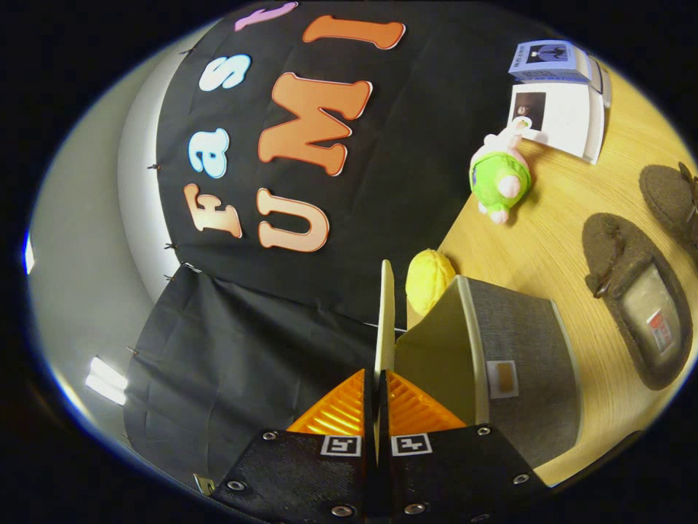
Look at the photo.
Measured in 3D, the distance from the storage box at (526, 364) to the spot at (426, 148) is 66.2 centimetres.
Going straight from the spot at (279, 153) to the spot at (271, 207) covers 24.7 centimetres.
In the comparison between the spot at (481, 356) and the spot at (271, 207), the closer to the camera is the spot at (481, 356).
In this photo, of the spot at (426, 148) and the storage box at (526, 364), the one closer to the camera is the storage box at (526, 364).
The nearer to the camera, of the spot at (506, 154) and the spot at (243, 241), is the spot at (506, 154).
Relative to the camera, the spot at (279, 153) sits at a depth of 69.5 centimetres.
